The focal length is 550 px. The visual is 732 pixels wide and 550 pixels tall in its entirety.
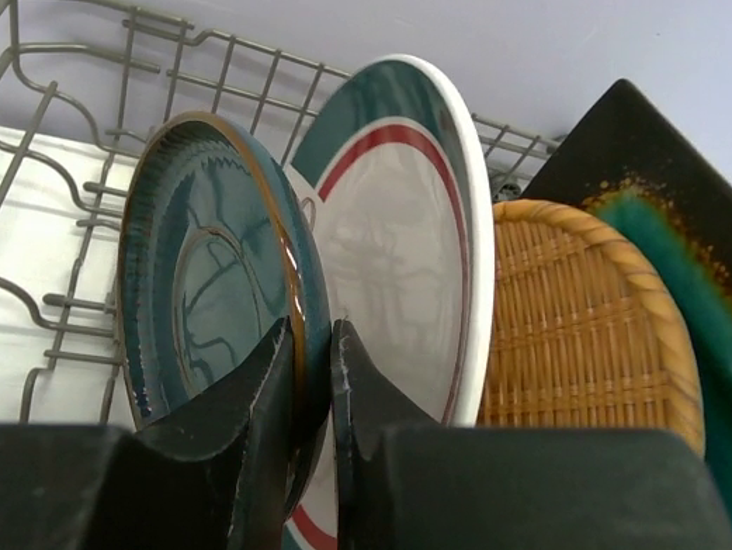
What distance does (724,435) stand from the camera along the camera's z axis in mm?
162

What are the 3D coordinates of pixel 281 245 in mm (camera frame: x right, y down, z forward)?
(-21, -7, 135)

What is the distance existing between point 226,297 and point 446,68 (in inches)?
10.70

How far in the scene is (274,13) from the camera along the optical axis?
0.334 meters

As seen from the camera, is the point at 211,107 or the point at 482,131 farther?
the point at 482,131

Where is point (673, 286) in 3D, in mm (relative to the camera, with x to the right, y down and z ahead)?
(100, 4, 183)

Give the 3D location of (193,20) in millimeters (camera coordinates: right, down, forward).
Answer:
(-105, -155, 327)

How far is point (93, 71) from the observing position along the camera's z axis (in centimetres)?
33.3

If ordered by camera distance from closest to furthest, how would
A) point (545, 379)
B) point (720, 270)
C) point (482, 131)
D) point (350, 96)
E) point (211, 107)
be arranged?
point (720, 270), point (350, 96), point (545, 379), point (211, 107), point (482, 131)

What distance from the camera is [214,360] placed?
0.638 feet

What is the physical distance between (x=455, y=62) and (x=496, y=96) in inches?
1.86

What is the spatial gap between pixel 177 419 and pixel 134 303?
161 millimetres

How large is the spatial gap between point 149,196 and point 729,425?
208 mm

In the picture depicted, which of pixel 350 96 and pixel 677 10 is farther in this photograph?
pixel 677 10

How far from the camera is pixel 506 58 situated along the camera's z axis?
0.390 meters

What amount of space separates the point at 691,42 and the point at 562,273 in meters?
0.297

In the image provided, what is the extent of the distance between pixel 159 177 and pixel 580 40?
1.046 feet

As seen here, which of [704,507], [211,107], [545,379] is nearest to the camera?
[704,507]

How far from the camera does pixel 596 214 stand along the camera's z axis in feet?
0.714

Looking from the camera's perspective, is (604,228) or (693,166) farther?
(604,228)

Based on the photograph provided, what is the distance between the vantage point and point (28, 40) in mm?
310

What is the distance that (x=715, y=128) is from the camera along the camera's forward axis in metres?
0.472

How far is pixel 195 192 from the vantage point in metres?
0.195
